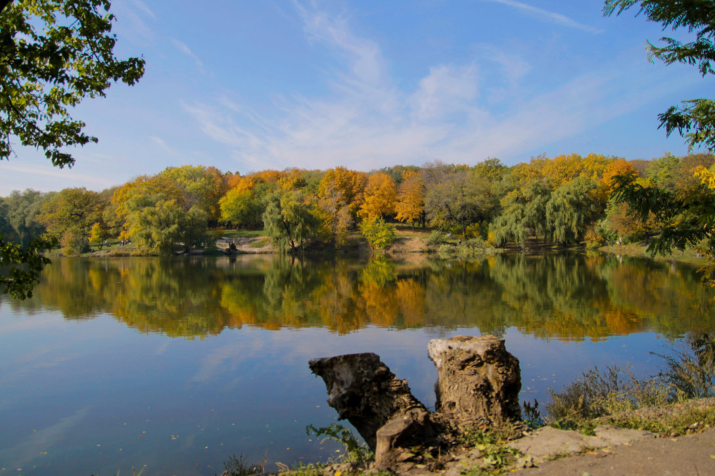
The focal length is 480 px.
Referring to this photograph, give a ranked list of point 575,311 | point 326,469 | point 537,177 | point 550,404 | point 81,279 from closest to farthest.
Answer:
point 326,469 < point 550,404 < point 575,311 < point 81,279 < point 537,177

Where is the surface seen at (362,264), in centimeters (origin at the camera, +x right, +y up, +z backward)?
(41, -221, -3971)

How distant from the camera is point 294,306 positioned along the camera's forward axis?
61.2 feet

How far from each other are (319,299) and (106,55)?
15.2 metres

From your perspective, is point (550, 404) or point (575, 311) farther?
point (575, 311)

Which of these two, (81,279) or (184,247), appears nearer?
(81,279)

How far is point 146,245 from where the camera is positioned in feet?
163

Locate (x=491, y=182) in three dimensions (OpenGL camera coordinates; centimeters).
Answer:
(1744, 725, -6259)

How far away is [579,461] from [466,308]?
13242mm

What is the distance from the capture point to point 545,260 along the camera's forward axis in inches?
1505

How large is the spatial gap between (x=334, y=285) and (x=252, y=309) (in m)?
8.06

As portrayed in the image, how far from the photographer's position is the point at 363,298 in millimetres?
20836

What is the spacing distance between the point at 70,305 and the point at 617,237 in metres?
45.5

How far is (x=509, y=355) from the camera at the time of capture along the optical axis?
6076 mm

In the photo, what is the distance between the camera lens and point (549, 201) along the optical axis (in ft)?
155

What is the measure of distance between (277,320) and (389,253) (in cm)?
3804

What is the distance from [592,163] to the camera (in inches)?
2521

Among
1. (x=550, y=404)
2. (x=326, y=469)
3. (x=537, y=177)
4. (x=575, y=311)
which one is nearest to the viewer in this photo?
(x=326, y=469)

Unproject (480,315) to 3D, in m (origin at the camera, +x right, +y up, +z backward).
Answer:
(4.10, -2.58, -16.07)

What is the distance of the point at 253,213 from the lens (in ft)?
222

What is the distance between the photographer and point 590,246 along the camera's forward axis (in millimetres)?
47009

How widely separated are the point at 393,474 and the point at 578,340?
30.9ft
